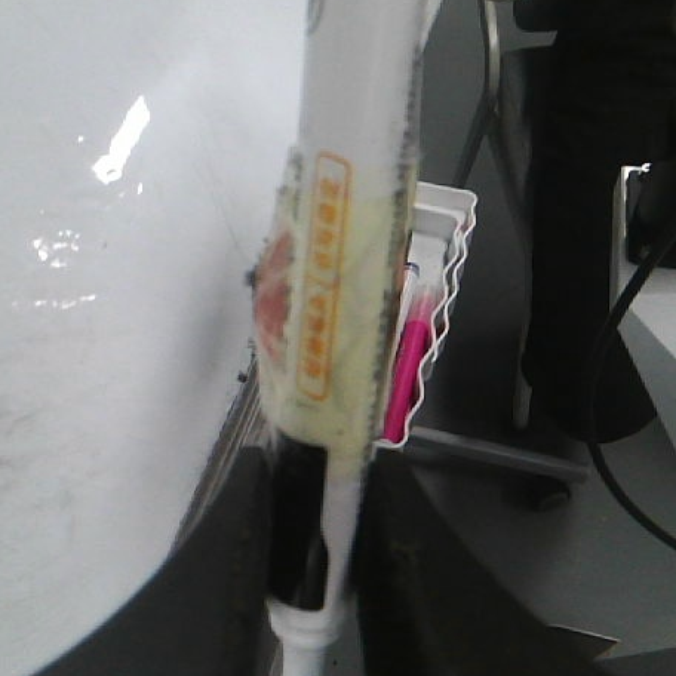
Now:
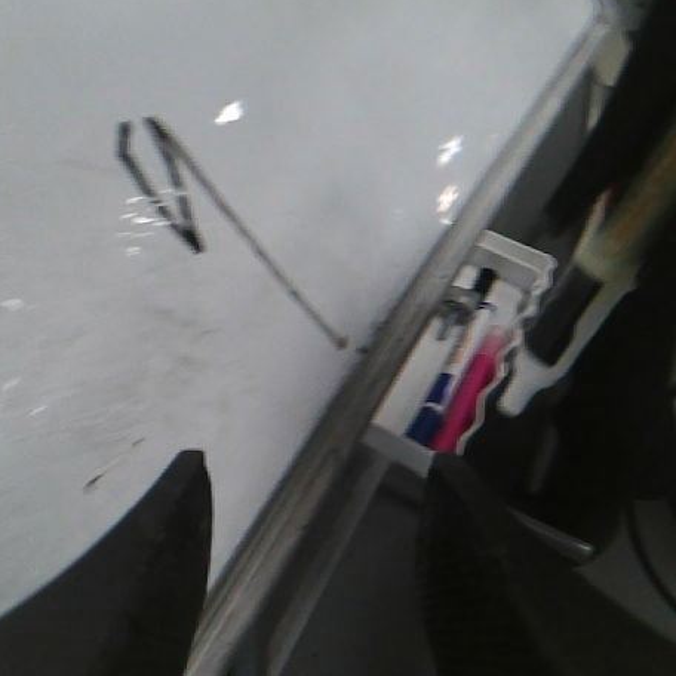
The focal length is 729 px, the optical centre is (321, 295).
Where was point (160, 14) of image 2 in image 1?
out of view
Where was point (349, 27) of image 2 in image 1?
[145, 10]
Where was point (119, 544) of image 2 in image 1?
on the gripper
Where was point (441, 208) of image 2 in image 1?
hidden
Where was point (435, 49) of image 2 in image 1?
[263, 11]
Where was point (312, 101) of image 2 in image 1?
[114, 107]
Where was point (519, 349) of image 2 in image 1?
moved
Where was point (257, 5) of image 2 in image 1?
[13, 9]
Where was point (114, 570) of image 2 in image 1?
on the gripper
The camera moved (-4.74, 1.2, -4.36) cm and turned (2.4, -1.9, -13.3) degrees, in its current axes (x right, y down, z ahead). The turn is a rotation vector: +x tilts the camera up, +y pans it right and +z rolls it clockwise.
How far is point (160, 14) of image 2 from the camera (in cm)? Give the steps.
Match in image 1: out of view, so can't triangulate
Estimated depth ≈ 27.7 cm
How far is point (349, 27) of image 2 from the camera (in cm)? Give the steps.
Match in image 1: (145, 10)
Lens distortion: small
Corrected for the turn = (145, 10) rotated by (-2.4, 1.9, 13.3) degrees = (238, 17)
Disparity in x = 238 - 349 = -111 px
Pixels from centre = 238 - 321 = -83 px
Depth = (focal length · move right - pixels from centre · move ahead) / disparity = (729 · (-4.74) - (-83) · (-4.36)) / (-111) = (-3455.46 - 361.88) / (-111) = -3817.34 / (-111) = 34.4 cm
